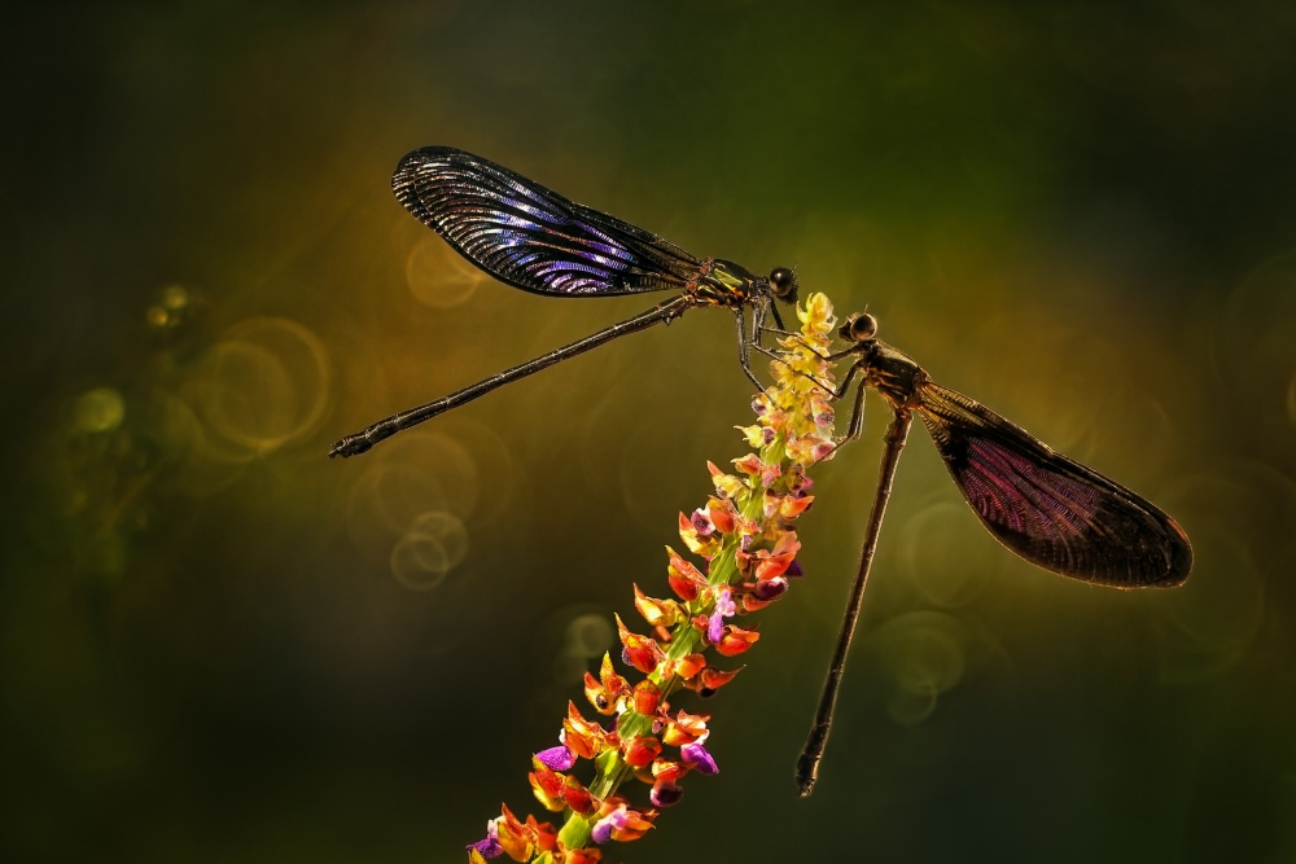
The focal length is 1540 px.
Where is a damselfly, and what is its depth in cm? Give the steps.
Position in the image: (999, 498)
Edge pixels: (844, 439), (1190, 568)
Span in the image = sqrt((1190 - 844)**2 + (568 - 439)**2) = 369 px
Real span ~ 3.4 cm
Distance = focal length * real span / span in the image = 1540 * 3.4 / 369 = 14.2 cm
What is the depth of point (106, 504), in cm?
21.7
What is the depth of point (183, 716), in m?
0.217
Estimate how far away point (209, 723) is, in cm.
21.8
